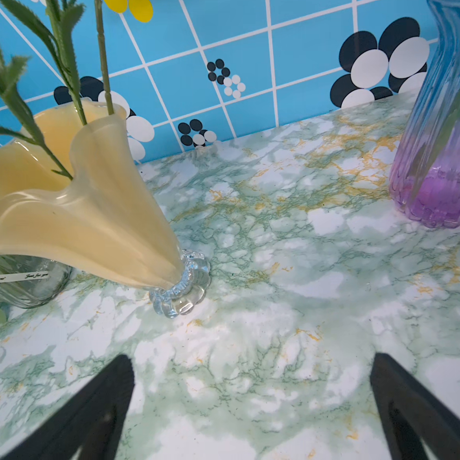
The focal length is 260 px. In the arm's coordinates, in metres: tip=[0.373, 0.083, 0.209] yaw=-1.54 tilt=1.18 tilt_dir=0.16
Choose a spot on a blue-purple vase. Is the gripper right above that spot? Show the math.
Blue-purple vase: at (454, 152)
Where the gripper would land: (310, 422)
Error right in the picture ≈ 0.171 m
Error up in the picture ≈ 0.184 m
Picture right, in the arm's axes = (cos(yaw), sin(yaw)) = (cos(-1.54), sin(-1.54)) = (0.031, -1.000)
Picture up, in the arm's axes = (-sin(yaw), cos(yaw)) = (1.000, 0.031)
Move = error right × picture right + error up × picture up = 0.171 × (0.031, -1.000) + 0.184 × (1.000, 0.031) = (0.189, -0.165) m
Goal = tip + move = (0.373, 0.083) + (0.189, -0.165) = (0.562, -0.082) m
Distance to move = √(0.189² + (-0.165)²) = 0.251 m
Lined up (within 0.02 m)? 0.251 ≥ 0.02, so no
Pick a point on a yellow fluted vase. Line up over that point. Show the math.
Yellow fluted vase: at (65, 217)
Where the gripper would land: (310, 422)
Error right in the picture ≈ -0.133 m
Error up in the picture ≈ 0.095 m
Picture right, in the arm's axes = (cos(yaw), sin(yaw)) = (cos(-1.54), sin(-1.54)) = (0.031, -1.000)
Picture up, in the arm's axes = (-sin(yaw), cos(yaw)) = (1.000, 0.031)
Move = error right × picture right + error up × picture up = -0.133 × (0.031, -1.000) + 0.095 × (1.000, 0.031) = (0.091, 0.136) m
Goal = tip + move = (0.373, 0.083) + (0.091, 0.136) = (0.464, 0.219) m
Distance to move = √(0.091² + 0.136²) = 0.164 m
Lined up already (within 0.02 m)? 0.164 ≥ 0.02, so no
